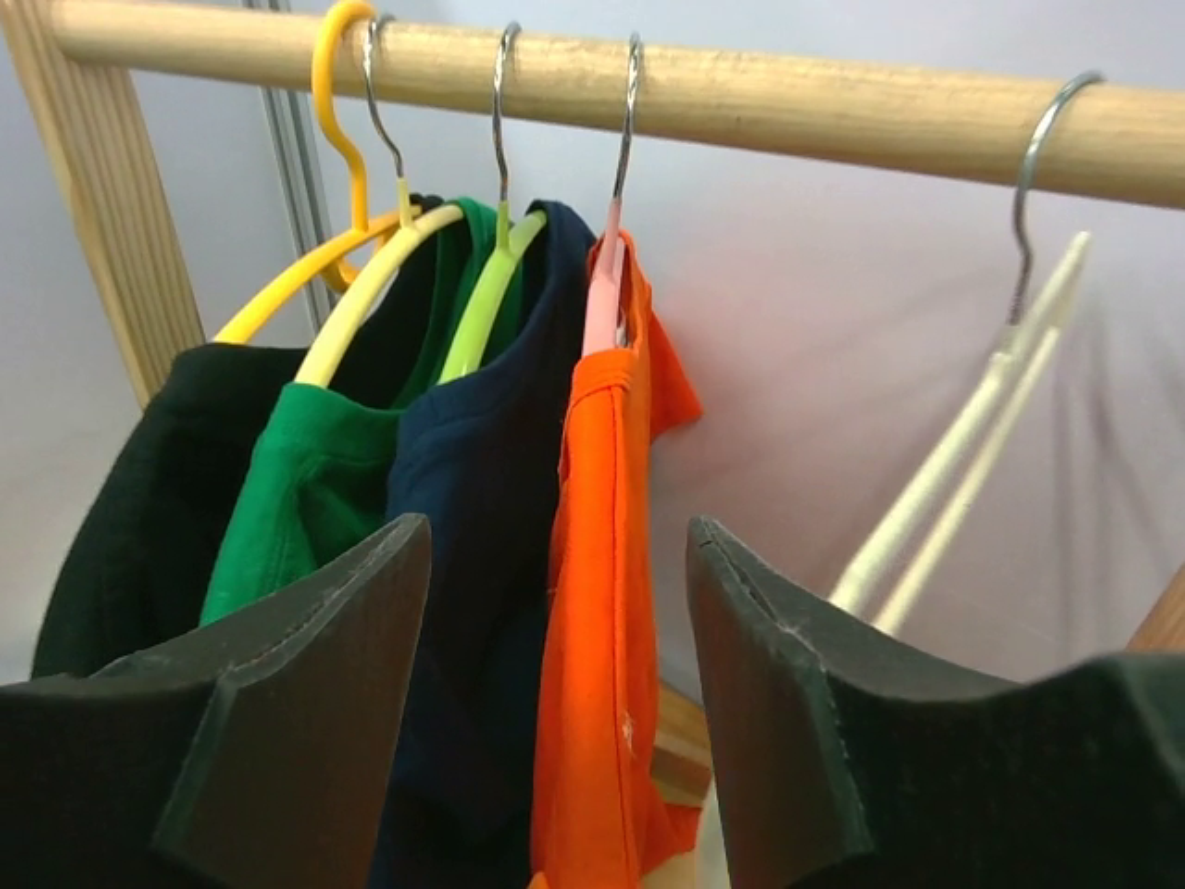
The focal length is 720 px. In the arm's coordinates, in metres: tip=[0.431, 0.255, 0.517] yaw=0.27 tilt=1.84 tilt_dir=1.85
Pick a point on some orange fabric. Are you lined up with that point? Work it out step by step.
Orange fabric: at (602, 828)
Spot straight below the gripper: (554, 701)
Offset right in the picture ≈ 0.013 m
Offset up in the picture ≈ -0.024 m
Picture right, in the arm's axes = (cos(yaw), sin(yaw)) = (cos(0.27), sin(0.27)) = (0.964, 0.267)
Picture up, in the arm's axes = (-sin(yaw), cos(yaw)) = (-0.267, 0.964)
Move = offset right × picture right + offset up × picture up = 0.013 × (0.964, 0.267) + (-0.024) × (-0.267, 0.964) = (0.019, -0.020) m
Target = tip + move = (0.431, 0.255) + (0.019, -0.020) = (0.450, 0.235) m
Distance to move = √(0.019² + (-0.020)²) = 0.028 m
Lined up (within 0.02 m)? 0.028 ≥ 0.02, so no
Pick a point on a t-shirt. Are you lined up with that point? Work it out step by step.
T-shirt: at (478, 439)
Spot straight below the gripper: (554, 701)
Offset right in the picture ≈ -0.027 m
Offset up in the picture ≈ 0.076 m
Picture right, in the arm's axes = (cos(yaw), sin(yaw)) = (cos(0.27), sin(0.27)) = (0.964, 0.267)
Picture up, in the arm's axes = (-sin(yaw), cos(yaw)) = (-0.267, 0.964)
Move = offset right × picture right + offset up × picture up = -0.027 × (0.964, 0.267) + 0.076 × (-0.267, 0.964) = (-0.046, 0.066) m
Target = tip + move = (0.431, 0.255) + (-0.046, 0.066) = (0.385, 0.321) m
Distance to move = √((-0.046)² + 0.066²) = 0.080 m
Lined up (within 0.02 m)? 0.080 ≥ 0.02, so no
